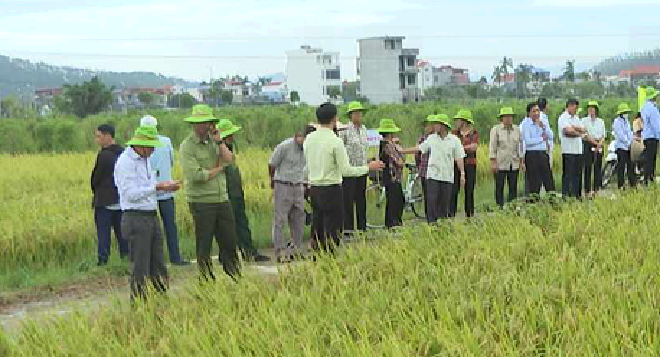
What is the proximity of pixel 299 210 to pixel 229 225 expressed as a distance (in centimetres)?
169

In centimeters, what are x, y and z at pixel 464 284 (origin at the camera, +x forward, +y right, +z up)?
(566, 84, -66)

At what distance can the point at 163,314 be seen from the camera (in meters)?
5.91

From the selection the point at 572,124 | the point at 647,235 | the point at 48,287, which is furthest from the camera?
the point at 572,124

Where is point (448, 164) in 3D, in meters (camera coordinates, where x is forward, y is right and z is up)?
(10.37, 1.35, 0.16)

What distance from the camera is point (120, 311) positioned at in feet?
20.2

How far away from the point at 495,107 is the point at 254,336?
93.6 ft

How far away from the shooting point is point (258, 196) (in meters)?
13.2

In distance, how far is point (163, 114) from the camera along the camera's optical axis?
118ft

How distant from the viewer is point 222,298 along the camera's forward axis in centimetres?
602

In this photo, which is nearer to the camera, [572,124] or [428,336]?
[428,336]

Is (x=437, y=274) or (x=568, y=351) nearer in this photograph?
(x=568, y=351)

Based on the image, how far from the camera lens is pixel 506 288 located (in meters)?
5.35

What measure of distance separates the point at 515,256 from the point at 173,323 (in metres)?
2.51

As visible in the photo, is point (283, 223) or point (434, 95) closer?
point (283, 223)

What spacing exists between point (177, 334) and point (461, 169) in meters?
5.74

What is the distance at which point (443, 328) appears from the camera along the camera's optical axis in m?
4.60

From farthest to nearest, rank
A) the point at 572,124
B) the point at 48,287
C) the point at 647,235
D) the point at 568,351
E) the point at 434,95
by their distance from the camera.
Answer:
the point at 434,95, the point at 572,124, the point at 48,287, the point at 647,235, the point at 568,351

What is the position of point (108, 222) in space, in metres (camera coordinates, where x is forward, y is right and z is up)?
(10.01, -2.33, -0.47)

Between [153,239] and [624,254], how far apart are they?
3624mm

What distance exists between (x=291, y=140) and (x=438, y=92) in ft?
199

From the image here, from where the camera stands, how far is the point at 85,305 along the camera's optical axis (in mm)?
6968

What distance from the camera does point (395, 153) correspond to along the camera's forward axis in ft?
35.7
